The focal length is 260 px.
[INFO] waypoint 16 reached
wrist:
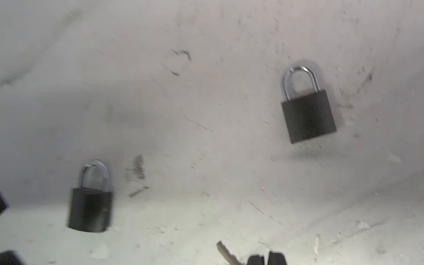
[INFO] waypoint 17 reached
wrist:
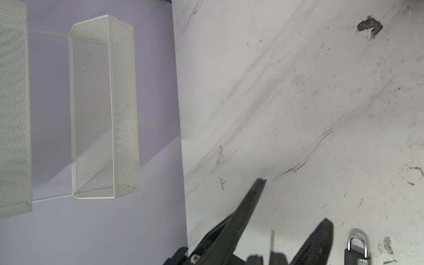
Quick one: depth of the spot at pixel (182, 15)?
Looks like 686 millimeters.

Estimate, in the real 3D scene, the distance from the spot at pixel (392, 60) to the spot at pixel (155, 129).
approx 593 millimeters

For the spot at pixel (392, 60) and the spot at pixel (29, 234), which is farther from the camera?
The spot at pixel (29, 234) is farther.

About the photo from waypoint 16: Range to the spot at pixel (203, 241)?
Roughly 204 millimeters.

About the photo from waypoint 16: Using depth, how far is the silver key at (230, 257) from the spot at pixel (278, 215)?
46 millimeters or so.

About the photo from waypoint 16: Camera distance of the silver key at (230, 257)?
196 millimeters or so.

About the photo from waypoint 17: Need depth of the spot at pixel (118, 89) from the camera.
Maybe 542 millimeters.

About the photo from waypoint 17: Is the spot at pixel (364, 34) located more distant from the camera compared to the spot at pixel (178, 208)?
No.

